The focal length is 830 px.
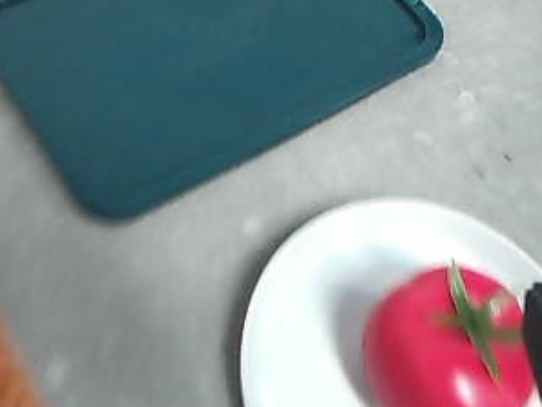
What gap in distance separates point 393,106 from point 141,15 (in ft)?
0.537

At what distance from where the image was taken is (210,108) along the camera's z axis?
47.1 cm

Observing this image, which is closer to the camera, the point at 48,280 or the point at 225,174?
the point at 48,280

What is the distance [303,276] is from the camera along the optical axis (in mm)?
435

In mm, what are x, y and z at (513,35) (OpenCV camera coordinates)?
(164, -114, 559)

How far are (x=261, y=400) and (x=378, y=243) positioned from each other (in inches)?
4.29

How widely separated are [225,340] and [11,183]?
135mm

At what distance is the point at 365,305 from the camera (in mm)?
439

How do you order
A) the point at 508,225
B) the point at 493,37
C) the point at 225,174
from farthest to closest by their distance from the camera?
the point at 493,37 > the point at 508,225 > the point at 225,174

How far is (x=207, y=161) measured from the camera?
45.3 centimetres

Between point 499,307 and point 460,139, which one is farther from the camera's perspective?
point 460,139

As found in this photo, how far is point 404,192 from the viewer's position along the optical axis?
18.99 inches

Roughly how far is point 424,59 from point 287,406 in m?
0.238

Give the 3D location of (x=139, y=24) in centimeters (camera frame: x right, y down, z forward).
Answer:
(-7.9, -10.7, 48.7)

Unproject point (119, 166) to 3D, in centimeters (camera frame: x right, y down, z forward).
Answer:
(-8.1, -1.9, 44.0)

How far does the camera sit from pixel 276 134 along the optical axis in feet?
1.549

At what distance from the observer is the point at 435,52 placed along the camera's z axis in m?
0.528

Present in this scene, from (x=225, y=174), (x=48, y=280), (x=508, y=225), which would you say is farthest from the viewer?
(x=508, y=225)

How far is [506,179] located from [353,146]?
0.095 m

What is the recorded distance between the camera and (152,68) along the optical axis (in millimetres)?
474

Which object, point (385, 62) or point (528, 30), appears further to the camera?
point (528, 30)

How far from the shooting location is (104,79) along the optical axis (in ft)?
1.520

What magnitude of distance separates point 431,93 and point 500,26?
8.7cm
